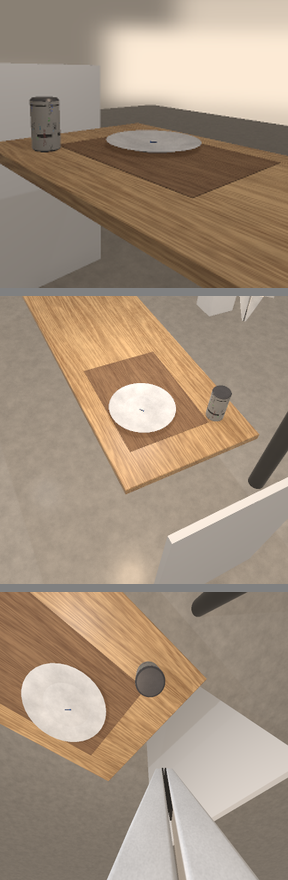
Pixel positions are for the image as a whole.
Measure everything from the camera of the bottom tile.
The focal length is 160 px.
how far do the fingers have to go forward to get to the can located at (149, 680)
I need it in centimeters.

About 26.9 cm

